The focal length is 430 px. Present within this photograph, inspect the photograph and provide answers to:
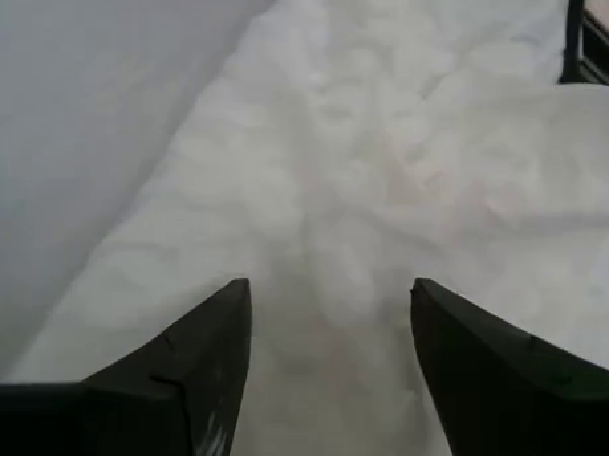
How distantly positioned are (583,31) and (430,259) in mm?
238

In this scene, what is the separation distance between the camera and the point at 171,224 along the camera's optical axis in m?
0.116

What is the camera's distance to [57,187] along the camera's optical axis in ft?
0.362

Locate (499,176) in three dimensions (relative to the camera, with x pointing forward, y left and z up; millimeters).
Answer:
(175, -78, 21)

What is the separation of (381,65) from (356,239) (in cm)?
7.1

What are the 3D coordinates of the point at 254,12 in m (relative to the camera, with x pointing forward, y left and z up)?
(0.161, 0.019, 0.082)

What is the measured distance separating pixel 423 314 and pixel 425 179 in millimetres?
77

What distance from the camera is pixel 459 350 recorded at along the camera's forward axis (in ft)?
0.262

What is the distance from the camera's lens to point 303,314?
125 millimetres

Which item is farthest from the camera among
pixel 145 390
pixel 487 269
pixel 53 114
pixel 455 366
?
pixel 487 269

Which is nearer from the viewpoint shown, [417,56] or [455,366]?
[455,366]

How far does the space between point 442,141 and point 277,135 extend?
0.071 meters

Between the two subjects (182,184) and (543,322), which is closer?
(182,184)

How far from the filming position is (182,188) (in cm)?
12.0

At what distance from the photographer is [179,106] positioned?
134mm

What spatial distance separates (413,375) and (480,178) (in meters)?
0.084

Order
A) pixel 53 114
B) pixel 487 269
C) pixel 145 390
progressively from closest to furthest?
pixel 145 390 → pixel 53 114 → pixel 487 269

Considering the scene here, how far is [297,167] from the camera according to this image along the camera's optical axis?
0.450ft

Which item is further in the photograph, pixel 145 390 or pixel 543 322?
pixel 543 322

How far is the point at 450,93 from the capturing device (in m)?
0.178

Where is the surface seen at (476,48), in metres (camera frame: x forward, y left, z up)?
(0.188, -0.075, 0.078)

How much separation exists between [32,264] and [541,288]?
18.0cm

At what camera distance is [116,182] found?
11.8 centimetres
